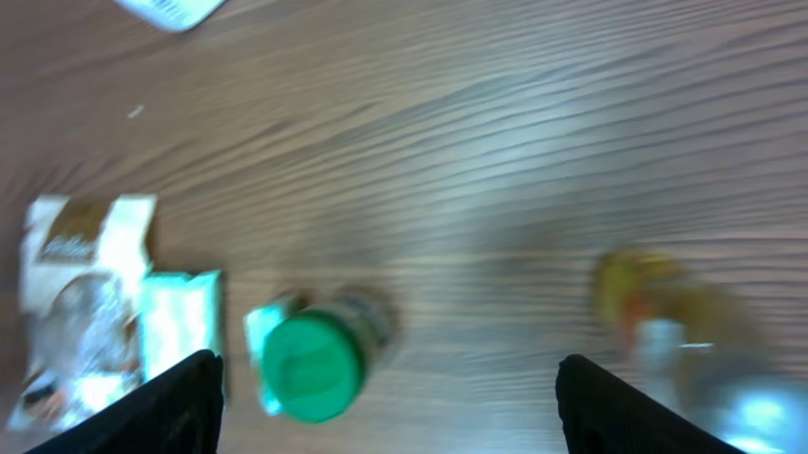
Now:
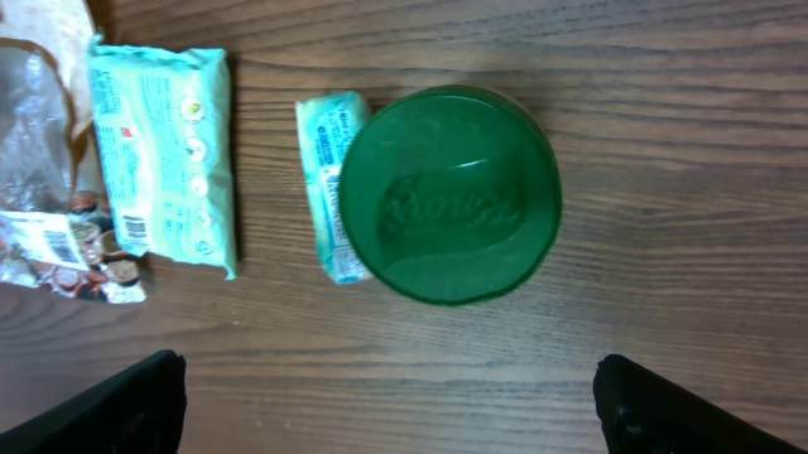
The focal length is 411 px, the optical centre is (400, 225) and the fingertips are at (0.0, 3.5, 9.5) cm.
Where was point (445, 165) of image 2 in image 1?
[305, 352]
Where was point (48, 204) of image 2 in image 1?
[106, 370]
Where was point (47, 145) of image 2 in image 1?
[109, 333]
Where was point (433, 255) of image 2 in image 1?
[306, 396]
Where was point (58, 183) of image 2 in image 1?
[115, 355]
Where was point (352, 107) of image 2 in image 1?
[278, 312]
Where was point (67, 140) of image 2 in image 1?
[121, 328]
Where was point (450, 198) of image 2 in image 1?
[308, 368]
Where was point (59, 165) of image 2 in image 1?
[116, 344]
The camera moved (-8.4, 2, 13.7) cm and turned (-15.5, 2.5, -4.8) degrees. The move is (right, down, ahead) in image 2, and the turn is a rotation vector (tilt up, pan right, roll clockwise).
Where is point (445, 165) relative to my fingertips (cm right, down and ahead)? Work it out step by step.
In image 1: (305, 352)
Lens distortion: small
Without the rotation = (305, 352) rotated by (15.5, -2.5, 4.8) degrees = (285, 229)
Parallax in x = 285 - 445 = -160 px
Pixels from centre = 285 - 400 = -115 px
Depth = (focal length · move right - pixels from centre · move ahead) / parallax = (411 · (-8.4) - (-115) · 13.7) / (-160) = (-3452.4 - (-1575.5)) / (-160) = -1876.9 / (-160) = 11.7 cm
Right of the camera = (x - centre x) · depth / focal length = (445 - 400) · 11.7 / 411 = 1.3 cm
Down from the camera = (y - centre y) · depth / focal length = (165 - 225) · 11.7 / 411 = -1.7 cm
From the fingertips = (right, down, depth) - fingertips = (1.3, -1.7, 11.7) - (0.0, 3.5, 9.5) = (1.3, -5.2, 2.2) cm
Between the fingers? no
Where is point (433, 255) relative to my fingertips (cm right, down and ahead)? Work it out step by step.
In image 1: (306, 396)
Lens distortion: small
Without the rotation = (306, 396) rotated by (15.5, -2.5, 4.8) degrees = (285, 269)
Parallax in x = 285 - 433 = -148 px
Pixels from centre = 285 - 400 = -115 px
Depth = (focal length · move right - pixels from centre · move ahead) / parallax = (411 · (-8.4) - (-115) · 13.7) / (-148) = (-3452.4 - (-1575.5)) / (-148) = -1876.9 / (-148) = 12.7 cm
Right of the camera = (x - centre x) · depth / focal length = (433 - 400) · 12.7 / 411 = 1.0 cm
Down from the camera = (y - centre y) · depth / focal length = (255 - 225) · 12.7 / 411 = 0.9 cm
From the fingertips = (right, down, depth) - fingertips = (1.0, 0.9, 12.7) - (0.0, 3.5, 9.5) = (1.0, -2.6, 3.2) cm
Between the fingers? no
